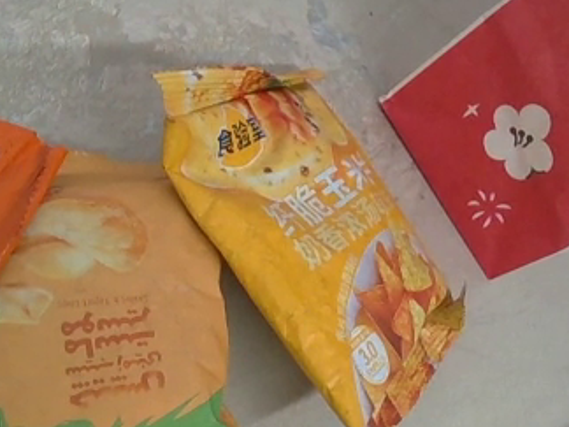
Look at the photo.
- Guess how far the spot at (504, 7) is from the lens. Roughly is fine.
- About 12in.
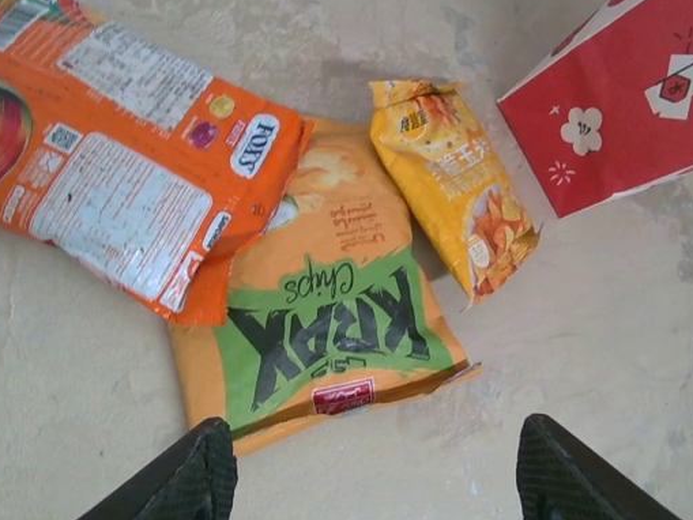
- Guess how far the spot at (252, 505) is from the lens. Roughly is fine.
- About 10in.
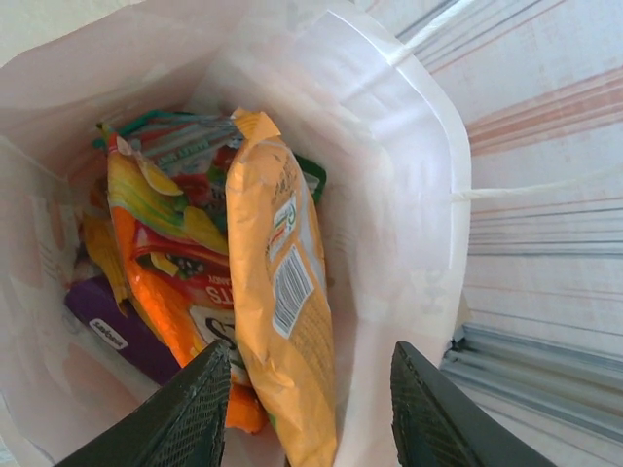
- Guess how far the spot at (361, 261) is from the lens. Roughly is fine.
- About 10in.
